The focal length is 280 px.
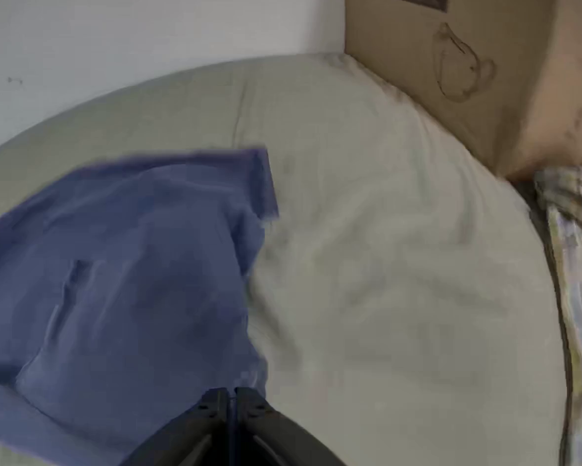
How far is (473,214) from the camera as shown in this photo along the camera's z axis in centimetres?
28.2

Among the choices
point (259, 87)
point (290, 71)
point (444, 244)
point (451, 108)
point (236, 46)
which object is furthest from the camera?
point (236, 46)

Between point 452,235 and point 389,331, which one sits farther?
point 452,235

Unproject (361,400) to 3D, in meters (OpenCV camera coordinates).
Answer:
(0.051, 0.106, 0.160)

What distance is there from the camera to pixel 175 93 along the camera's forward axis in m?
0.502

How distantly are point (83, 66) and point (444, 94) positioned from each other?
32.33 inches

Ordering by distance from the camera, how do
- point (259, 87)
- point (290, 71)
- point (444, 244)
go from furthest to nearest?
point (290, 71), point (259, 87), point (444, 244)

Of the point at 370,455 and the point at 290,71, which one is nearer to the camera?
the point at 370,455

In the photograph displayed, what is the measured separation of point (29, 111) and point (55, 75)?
0.481 feet

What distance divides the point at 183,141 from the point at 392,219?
285mm

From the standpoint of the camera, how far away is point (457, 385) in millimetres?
166

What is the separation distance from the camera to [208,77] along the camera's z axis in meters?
0.555

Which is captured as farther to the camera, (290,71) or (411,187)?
(290,71)

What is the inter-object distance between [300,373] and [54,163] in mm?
511

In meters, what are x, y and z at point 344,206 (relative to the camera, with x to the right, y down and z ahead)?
(0.053, -0.027, 0.275)

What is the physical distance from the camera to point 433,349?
0.603ft

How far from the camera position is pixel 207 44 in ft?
2.031

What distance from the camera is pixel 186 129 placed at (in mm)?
388

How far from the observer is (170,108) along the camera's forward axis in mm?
449

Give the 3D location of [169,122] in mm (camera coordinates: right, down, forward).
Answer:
(-187, -186, 409)

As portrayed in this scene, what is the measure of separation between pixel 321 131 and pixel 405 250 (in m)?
0.206

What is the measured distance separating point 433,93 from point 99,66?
769 millimetres

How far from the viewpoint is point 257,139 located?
1.169 feet
